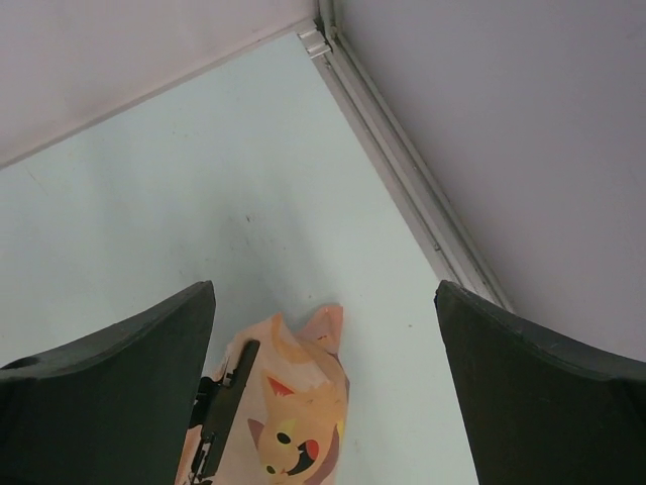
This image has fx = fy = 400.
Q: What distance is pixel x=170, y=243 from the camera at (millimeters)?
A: 499mm
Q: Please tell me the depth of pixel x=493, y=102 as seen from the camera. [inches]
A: 13in
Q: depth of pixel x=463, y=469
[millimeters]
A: 402mm
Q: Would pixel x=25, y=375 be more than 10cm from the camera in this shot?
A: No
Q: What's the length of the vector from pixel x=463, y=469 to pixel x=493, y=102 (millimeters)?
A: 357mm
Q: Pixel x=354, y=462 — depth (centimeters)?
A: 41cm
